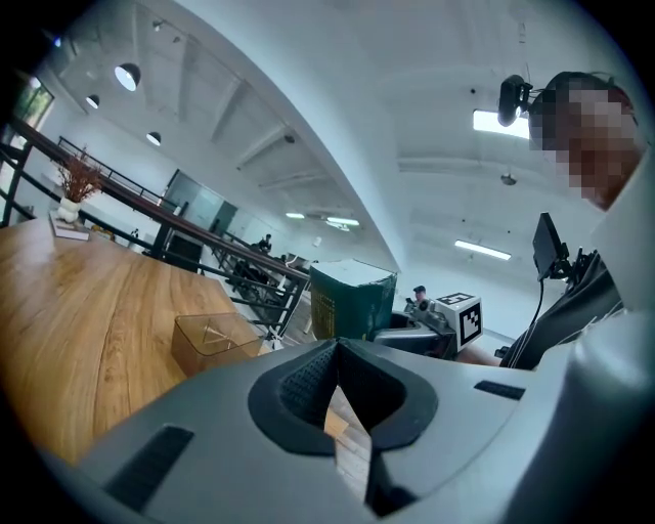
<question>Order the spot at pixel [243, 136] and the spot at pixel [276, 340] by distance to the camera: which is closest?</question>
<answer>spot at pixel [276, 340]</answer>
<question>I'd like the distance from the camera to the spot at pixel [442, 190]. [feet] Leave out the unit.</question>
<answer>9.3</answer>
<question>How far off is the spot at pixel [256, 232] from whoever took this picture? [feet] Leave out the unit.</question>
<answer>22.8</answer>
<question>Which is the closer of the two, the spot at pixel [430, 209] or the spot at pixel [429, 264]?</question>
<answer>spot at pixel [430, 209]</answer>
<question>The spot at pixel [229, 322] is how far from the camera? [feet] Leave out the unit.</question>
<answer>1.5</answer>
